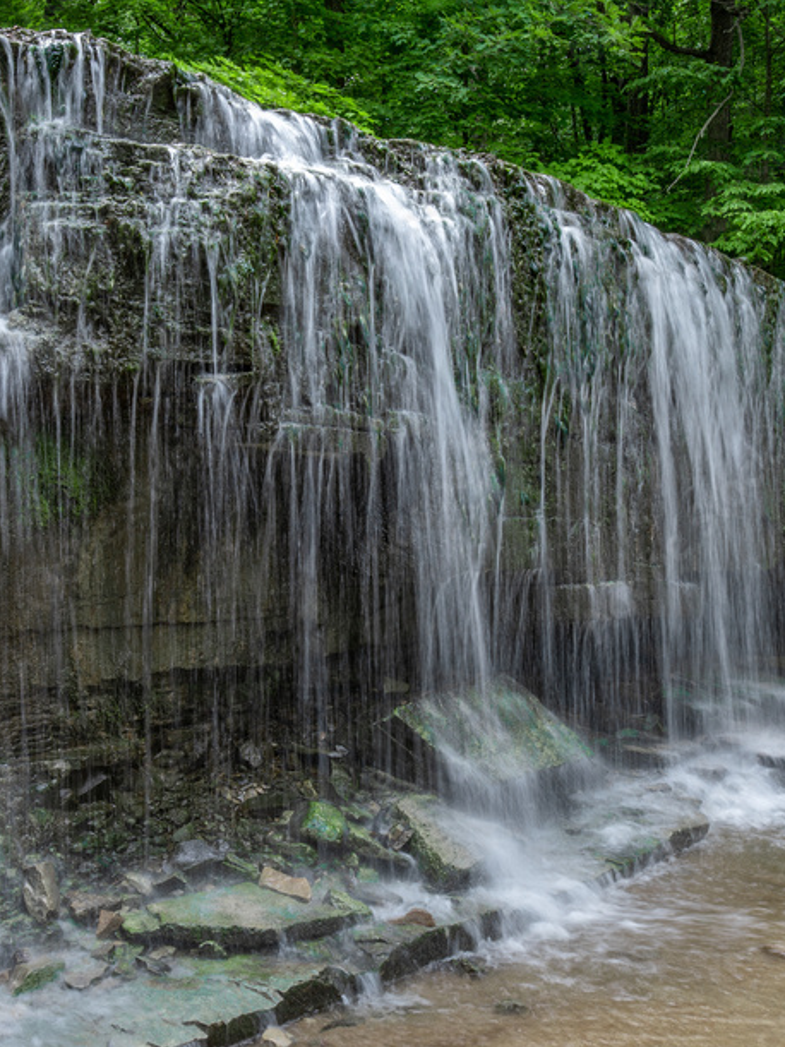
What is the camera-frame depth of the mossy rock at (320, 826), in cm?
602.3
